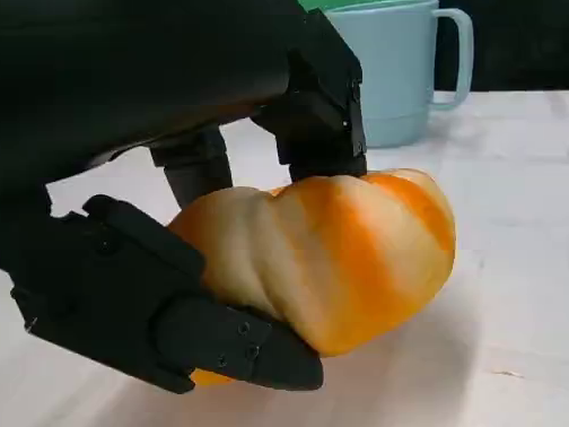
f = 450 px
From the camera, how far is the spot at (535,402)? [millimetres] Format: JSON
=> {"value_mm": 136}
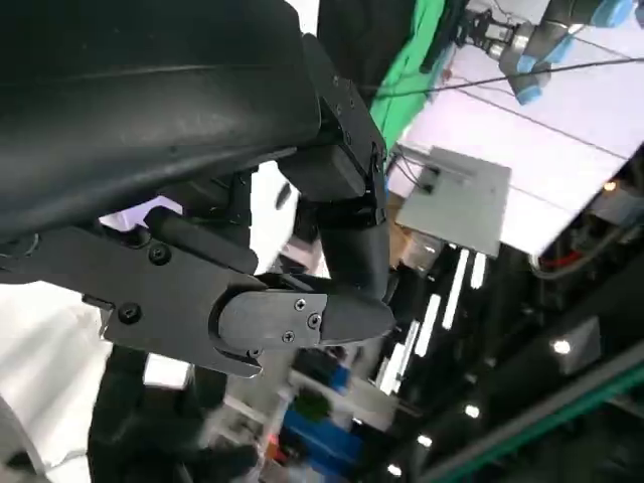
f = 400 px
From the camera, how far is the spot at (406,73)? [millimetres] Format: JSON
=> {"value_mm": 840}
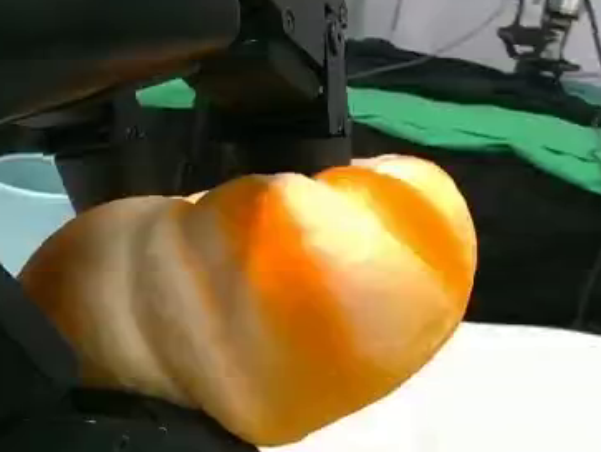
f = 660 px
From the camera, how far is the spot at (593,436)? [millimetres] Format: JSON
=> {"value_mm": 389}
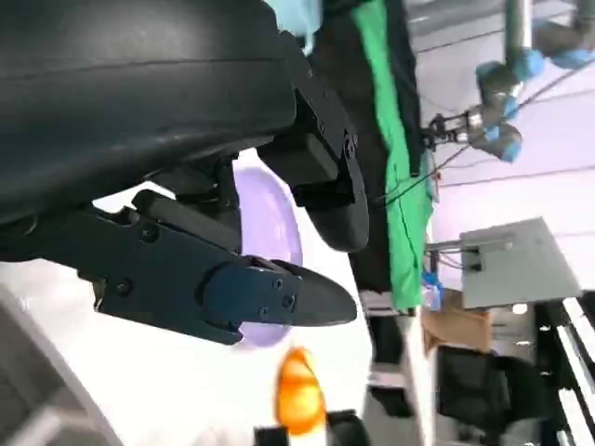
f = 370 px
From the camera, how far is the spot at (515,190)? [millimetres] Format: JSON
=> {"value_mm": 1880}
